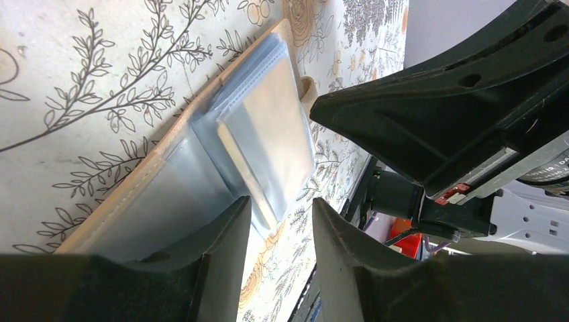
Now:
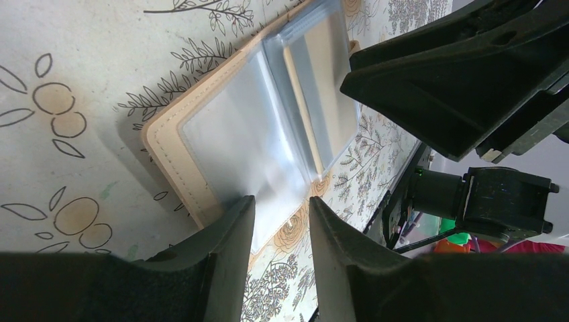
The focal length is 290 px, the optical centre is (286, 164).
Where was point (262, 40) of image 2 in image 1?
[188, 122]
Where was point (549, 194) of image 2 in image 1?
[495, 198]
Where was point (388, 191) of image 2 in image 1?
[347, 200]
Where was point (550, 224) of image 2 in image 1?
[495, 226]
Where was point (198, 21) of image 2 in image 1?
[91, 130]
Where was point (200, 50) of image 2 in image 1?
[101, 164]
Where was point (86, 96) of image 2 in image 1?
out of view
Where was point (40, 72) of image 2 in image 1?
out of view
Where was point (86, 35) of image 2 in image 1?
out of view
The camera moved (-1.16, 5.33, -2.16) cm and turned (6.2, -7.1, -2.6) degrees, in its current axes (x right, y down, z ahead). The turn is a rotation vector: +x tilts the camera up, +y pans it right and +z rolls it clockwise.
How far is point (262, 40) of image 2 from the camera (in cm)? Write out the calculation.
In image 1: (188, 122)
Lens distortion: small
Without the rotation = (188, 122) rotated by (-6.2, 7.1, 2.6) degrees = (229, 151)
Shift in y = 151 − 40 = 111 px
Pixels from centre = 151 − 164 = -13 px
Depth = (focal length × move down − pixels from centre × move ahead) ÷ shift = (290 × 5.33 − (-13) × (-2.16)) ÷ 111 = (1545.7 − 28.08) ÷ 111 = 1517.62 ÷ 111 = 13.7 cm
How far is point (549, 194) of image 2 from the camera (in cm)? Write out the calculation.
In image 1: (495, 198)
Lens distortion: small
Without the rotation = (495, 198) rotated by (-6.2, 7.1, 2.6) degrees = (558, 248)
Shift in y = 248 − 194 = 54 px
Pixels from centre = 248 − 164 = 84 px
Depth = (focal length × move down − pixels from centre × move ahead) ÷ shift = (290 × 5.33 − 84 × (-2.16)) ÷ 54 = (1545.7 − (-181.44)) ÷ 54 = 1727.14 ÷ 54 = 32.0 cm
